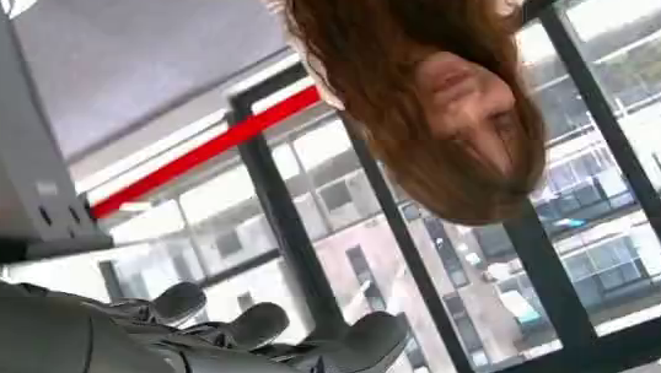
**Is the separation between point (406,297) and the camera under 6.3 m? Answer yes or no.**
yes

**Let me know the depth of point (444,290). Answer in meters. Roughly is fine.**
3.5 m

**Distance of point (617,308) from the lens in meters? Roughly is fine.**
3.2 m

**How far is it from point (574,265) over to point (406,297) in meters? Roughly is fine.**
1.0 m

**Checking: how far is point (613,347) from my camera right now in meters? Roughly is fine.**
3.2 m

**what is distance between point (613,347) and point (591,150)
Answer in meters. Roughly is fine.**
1.1 m

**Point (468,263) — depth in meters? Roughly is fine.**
3.4 m

